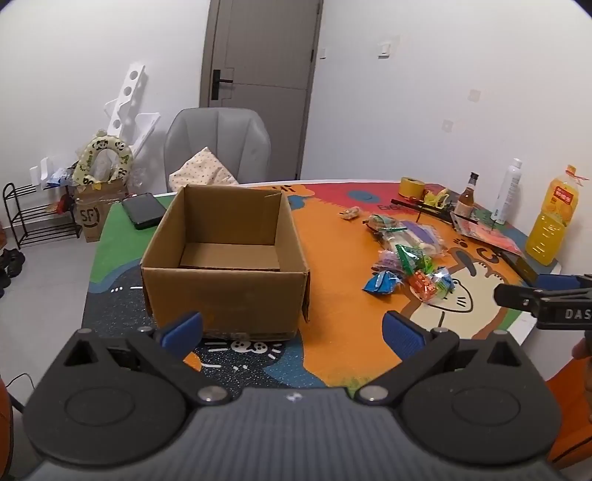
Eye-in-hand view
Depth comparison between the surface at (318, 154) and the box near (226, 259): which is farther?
The surface at (318, 154)
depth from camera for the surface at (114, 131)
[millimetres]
1460 mm
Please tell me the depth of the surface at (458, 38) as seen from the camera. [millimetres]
787 mm
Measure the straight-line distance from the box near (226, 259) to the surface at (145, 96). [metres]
1.827 m
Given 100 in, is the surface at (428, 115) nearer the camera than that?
Yes
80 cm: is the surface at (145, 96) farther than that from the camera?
Yes
